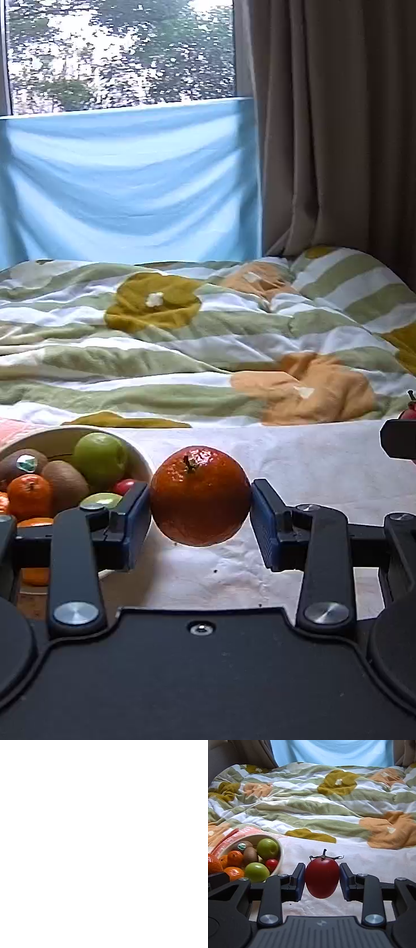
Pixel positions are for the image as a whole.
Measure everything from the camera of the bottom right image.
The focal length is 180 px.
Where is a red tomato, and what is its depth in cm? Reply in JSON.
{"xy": [322, 877], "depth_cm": 12.6}
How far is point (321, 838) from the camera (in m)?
0.73
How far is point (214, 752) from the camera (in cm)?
134.1
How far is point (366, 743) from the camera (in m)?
1.37
